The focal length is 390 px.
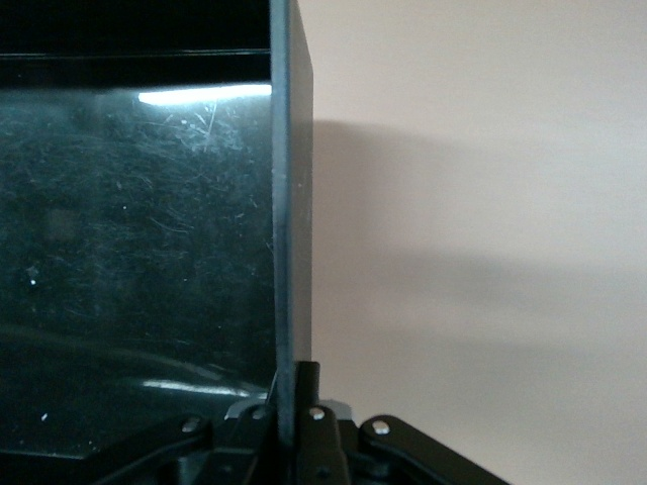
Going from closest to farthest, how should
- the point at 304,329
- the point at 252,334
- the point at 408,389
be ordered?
the point at 304,329, the point at 252,334, the point at 408,389

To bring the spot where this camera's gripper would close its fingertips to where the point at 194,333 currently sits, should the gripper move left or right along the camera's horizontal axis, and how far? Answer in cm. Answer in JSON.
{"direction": "left", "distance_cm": 6.3}

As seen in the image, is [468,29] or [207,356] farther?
[468,29]

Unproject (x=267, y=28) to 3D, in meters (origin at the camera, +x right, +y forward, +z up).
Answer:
(-0.025, 0.165, 0.092)

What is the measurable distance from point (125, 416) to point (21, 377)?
68 millimetres

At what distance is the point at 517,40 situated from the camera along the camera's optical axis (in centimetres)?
25.7

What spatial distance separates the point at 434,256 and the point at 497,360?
0.09 meters

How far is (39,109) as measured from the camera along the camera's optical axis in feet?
0.67

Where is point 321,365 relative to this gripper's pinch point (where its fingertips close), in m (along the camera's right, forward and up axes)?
(0.008, 0.128, -0.031)

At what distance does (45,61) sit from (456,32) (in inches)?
9.53

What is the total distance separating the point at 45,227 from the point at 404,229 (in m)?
0.22

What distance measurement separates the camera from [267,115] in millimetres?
194

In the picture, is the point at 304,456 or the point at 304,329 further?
the point at 304,329

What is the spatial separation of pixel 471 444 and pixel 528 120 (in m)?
0.24

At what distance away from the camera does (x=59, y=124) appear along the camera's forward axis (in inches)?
8.03

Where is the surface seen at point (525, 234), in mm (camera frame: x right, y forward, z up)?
(140, 273, 6)

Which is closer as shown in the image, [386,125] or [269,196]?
[269,196]

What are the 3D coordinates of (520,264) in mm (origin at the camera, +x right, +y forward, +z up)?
(137, 276, -14)

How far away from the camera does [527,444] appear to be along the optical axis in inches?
11.52

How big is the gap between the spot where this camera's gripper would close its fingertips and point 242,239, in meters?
0.08

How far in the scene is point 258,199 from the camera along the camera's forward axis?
203 millimetres

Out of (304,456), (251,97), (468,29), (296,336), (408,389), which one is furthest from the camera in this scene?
(408,389)

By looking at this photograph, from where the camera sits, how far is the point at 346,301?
0.933 ft

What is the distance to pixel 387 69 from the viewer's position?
263 mm

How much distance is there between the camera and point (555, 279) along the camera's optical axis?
276 millimetres

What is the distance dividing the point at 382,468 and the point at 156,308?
160 mm

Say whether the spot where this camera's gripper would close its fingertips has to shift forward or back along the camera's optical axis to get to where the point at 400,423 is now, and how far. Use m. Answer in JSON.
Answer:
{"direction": "back", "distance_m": 0.052}
